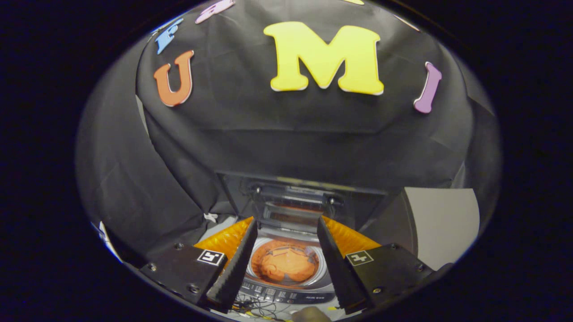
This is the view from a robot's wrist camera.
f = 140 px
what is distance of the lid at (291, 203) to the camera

Somewhere near 28.0 centimeters.

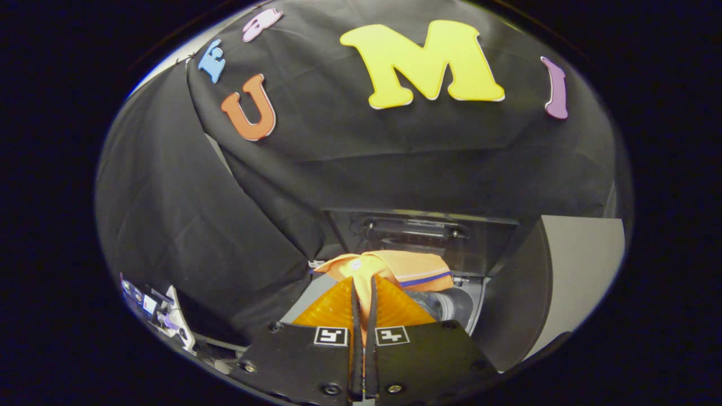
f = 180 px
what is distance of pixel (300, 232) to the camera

Somewhere near 106.2 centimeters.

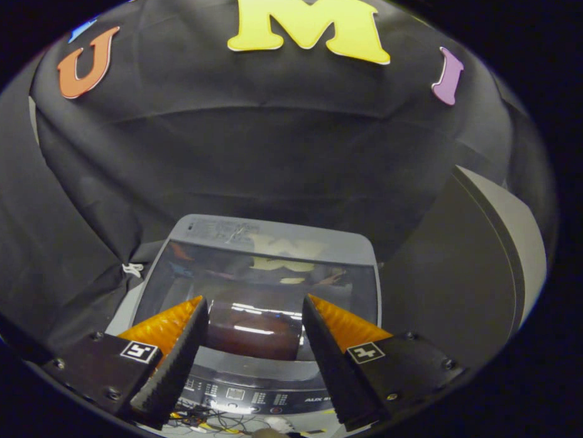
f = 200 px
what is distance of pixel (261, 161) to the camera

Somewhere near 39.8 centimeters.

